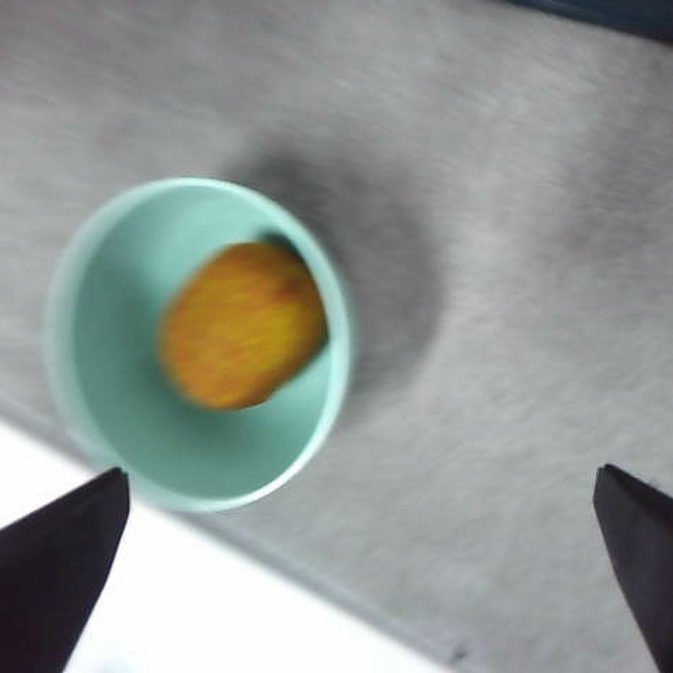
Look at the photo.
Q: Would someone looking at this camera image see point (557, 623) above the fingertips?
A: No.
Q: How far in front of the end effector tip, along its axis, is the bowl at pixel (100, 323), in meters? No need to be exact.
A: The bowl at pixel (100, 323) is 0.14 m ahead.
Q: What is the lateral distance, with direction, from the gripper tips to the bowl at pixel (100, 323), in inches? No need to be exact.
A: My estimate is 4 in to the left.
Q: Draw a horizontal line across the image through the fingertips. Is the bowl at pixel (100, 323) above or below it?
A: The bowl at pixel (100, 323) appears above the fingertips in the image.
